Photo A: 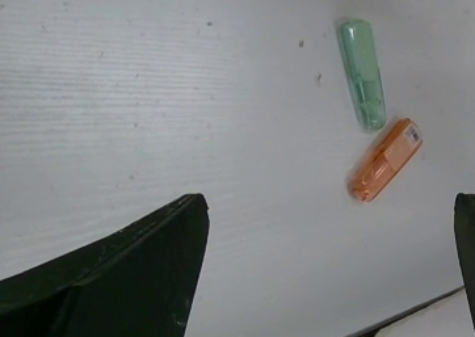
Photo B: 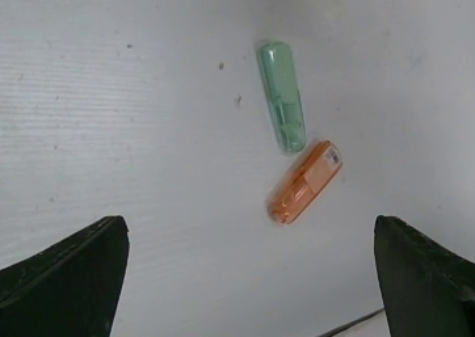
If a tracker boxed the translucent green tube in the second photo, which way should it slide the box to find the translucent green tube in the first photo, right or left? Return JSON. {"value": "right"}
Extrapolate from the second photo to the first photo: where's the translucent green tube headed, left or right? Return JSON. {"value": "right"}
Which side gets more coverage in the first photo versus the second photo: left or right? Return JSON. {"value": "left"}
